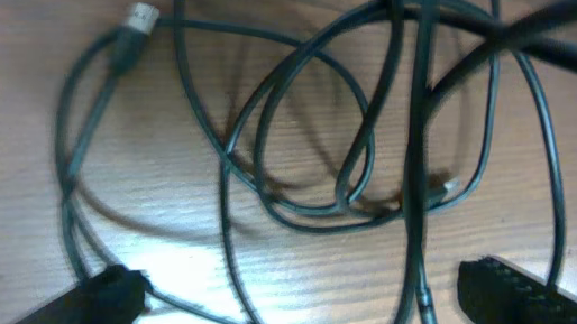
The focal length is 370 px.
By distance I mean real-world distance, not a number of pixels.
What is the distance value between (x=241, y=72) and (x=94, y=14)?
2.86 inches

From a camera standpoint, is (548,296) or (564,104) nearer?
(548,296)

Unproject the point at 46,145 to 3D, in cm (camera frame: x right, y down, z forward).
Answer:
(-11.1, -0.8, 16.9)

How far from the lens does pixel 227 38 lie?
18.7 centimetres

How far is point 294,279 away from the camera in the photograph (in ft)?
0.691

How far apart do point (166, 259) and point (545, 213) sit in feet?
0.863

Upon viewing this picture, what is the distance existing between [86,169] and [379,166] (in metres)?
0.157

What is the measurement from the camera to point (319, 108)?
20.5cm

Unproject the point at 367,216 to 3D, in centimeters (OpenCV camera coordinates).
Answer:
(4.8, 3.3, 22.1)

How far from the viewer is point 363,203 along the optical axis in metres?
0.219

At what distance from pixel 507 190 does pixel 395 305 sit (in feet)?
0.373

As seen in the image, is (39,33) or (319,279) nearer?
(39,33)

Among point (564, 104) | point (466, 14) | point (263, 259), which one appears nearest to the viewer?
point (263, 259)

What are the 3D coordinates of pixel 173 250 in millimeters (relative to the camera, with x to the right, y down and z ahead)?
(-59, 45, 190)

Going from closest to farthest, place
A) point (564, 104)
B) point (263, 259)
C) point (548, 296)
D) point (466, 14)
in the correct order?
1. point (548, 296)
2. point (263, 259)
3. point (466, 14)
4. point (564, 104)

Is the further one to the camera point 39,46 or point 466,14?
point 466,14

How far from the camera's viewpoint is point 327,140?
0.685 feet

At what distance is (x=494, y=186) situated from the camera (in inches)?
9.74

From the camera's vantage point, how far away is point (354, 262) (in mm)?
221

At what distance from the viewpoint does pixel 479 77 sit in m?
0.236

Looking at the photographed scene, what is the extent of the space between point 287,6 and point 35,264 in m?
0.178

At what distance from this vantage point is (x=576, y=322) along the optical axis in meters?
0.062

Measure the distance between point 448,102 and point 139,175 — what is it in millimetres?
188
